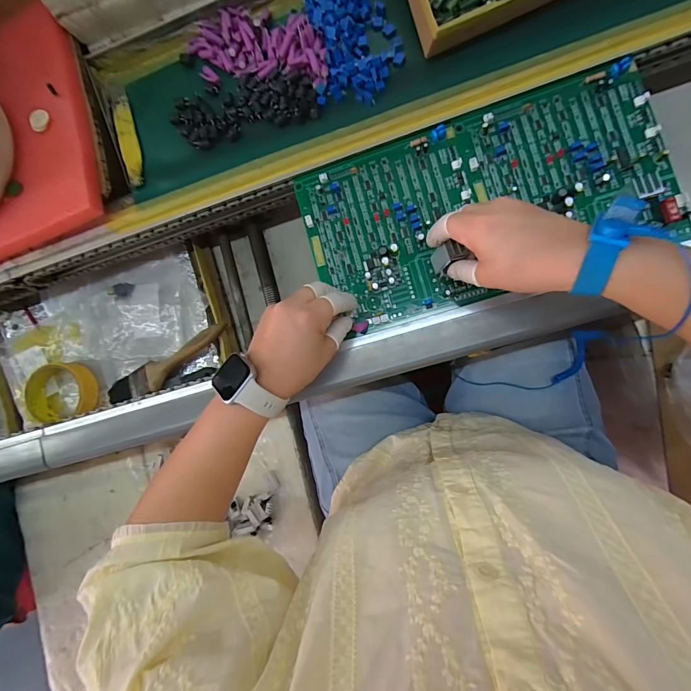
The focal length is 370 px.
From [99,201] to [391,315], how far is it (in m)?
0.347

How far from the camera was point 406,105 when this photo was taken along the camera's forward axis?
0.385 meters

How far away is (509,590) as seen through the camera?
0.700 ft

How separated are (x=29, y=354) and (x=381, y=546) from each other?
575 millimetres

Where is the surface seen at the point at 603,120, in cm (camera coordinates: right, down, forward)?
(25.5, -22.2, 36.8)

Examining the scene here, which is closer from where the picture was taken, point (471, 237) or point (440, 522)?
point (440, 522)

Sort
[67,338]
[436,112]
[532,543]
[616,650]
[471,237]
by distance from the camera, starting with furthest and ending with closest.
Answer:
1. [67,338]
2. [436,112]
3. [471,237]
4. [532,543]
5. [616,650]

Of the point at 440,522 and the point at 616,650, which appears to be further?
the point at 440,522

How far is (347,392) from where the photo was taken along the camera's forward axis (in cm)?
55.5

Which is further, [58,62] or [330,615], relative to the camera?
[58,62]

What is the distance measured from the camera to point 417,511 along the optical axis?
0.924ft

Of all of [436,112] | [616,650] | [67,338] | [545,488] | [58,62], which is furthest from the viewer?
[67,338]

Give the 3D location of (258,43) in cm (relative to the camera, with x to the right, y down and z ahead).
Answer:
(-9.5, -33.2, 41.0)

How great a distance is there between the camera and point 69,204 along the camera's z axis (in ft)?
1.332

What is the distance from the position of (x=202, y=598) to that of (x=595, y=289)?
0.353 meters

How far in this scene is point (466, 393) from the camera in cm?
55.7

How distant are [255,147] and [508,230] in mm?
299

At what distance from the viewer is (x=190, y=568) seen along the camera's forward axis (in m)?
0.281

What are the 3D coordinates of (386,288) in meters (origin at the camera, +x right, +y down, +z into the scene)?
(0.043, -0.061, 0.398)

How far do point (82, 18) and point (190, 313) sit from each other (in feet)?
1.163

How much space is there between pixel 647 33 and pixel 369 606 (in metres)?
0.544

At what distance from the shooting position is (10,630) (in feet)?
4.501

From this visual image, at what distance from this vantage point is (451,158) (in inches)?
15.33
